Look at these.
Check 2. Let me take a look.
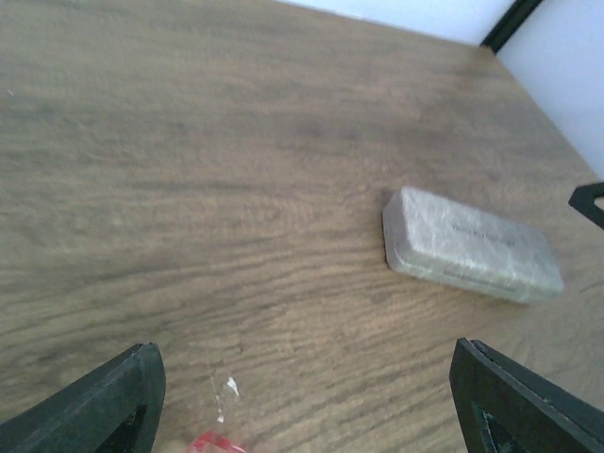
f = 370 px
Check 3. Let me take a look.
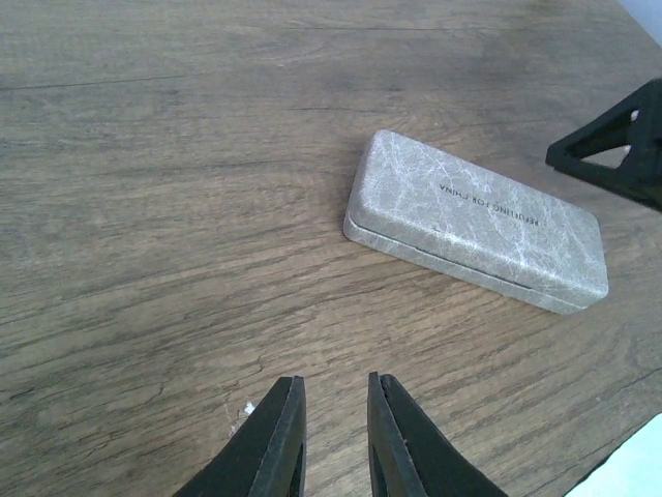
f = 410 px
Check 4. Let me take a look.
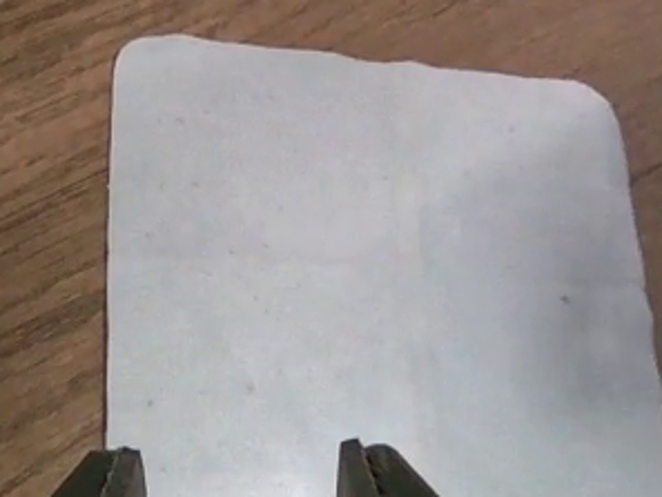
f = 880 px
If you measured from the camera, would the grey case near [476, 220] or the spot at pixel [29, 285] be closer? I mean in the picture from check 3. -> spot at pixel [29, 285]
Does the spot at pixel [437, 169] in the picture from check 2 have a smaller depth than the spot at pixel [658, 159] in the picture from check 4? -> No.
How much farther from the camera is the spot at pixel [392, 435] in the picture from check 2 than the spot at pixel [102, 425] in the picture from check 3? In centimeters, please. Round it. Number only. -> 6
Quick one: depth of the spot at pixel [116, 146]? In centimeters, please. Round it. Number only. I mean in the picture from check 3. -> 23
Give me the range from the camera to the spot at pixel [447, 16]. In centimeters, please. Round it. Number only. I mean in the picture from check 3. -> 40
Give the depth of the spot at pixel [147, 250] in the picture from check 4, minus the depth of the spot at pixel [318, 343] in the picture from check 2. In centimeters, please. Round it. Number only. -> -5
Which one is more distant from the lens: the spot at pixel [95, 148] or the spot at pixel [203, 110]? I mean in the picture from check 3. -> spot at pixel [203, 110]
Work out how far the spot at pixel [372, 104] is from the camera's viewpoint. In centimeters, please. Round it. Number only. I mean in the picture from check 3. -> 31
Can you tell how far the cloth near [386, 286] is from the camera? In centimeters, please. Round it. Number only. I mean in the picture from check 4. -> 21
